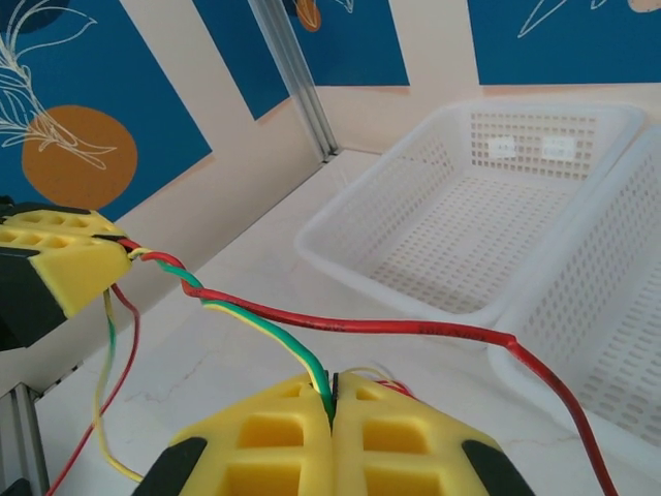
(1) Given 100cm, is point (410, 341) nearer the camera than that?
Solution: yes
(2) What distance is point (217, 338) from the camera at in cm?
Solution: 56.9cm
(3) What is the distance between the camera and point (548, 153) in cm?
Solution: 52.4cm
